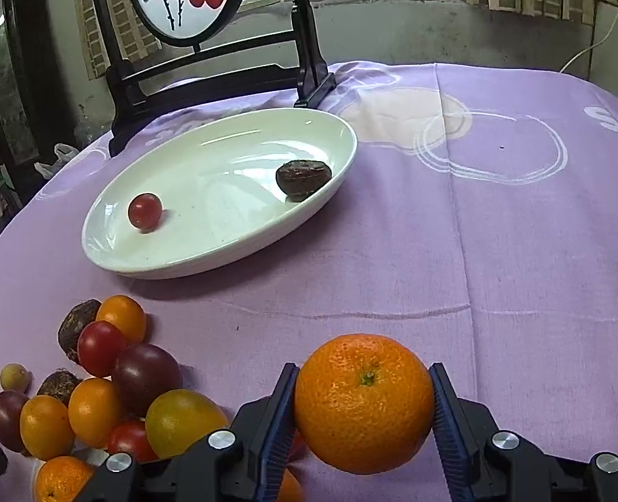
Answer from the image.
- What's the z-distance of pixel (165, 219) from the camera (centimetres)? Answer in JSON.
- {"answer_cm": 30.2}
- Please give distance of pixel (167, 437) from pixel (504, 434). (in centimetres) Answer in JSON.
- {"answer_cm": 12.8}
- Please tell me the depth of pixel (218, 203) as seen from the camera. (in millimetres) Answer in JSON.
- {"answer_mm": 302}
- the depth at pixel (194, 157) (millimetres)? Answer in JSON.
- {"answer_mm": 380}
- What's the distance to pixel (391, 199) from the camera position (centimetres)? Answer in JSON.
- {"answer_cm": 26.4}
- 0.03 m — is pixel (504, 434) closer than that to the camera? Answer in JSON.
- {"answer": false}
